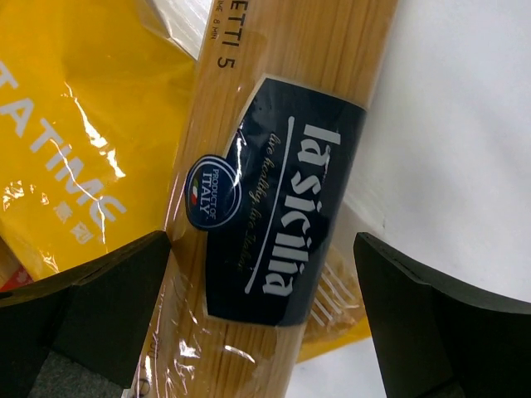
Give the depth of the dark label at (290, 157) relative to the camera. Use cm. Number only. 13.9
